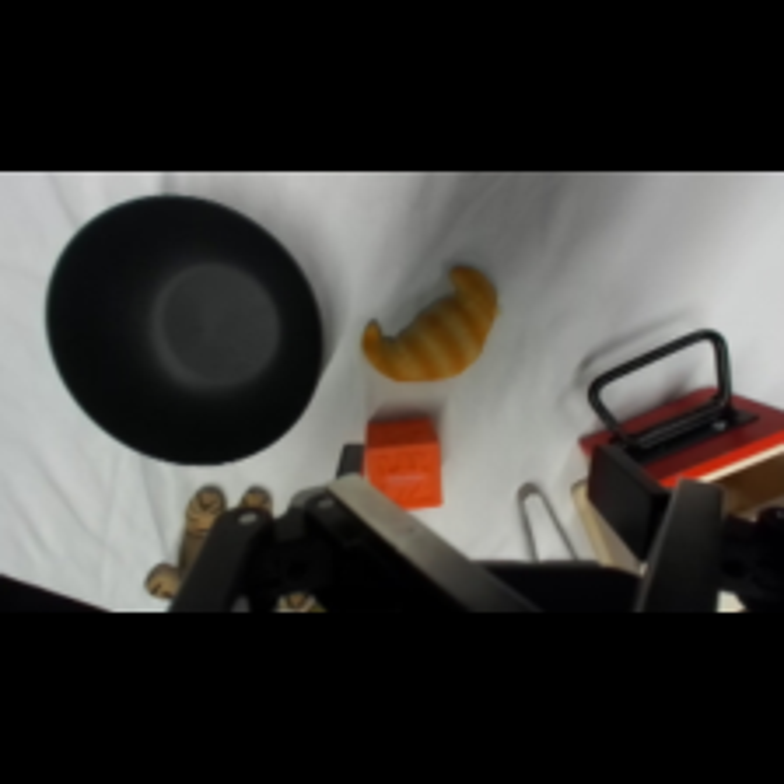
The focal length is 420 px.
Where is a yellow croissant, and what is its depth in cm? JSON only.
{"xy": [449, 337], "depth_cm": 31.5}
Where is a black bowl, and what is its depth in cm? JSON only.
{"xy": [180, 327], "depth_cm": 32.2}
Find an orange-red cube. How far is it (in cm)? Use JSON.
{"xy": [400, 460], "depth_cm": 32.2}
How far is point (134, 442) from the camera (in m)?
0.294
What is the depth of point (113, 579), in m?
0.393
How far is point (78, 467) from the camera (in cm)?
36.0
